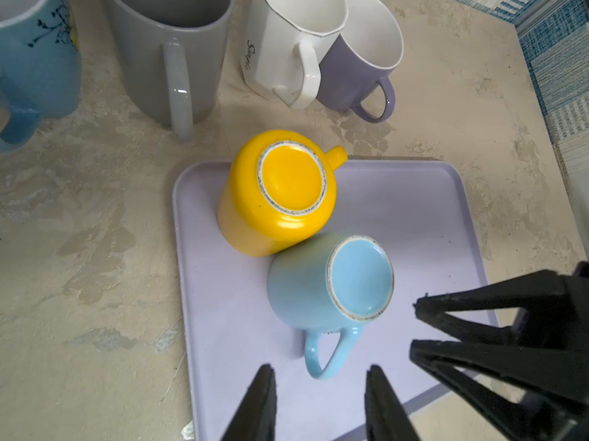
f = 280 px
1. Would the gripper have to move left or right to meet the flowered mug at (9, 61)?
Left
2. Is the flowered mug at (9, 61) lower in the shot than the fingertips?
No
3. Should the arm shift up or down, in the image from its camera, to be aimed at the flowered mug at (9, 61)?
Up
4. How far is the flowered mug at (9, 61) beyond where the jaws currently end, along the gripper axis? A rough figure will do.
12 cm
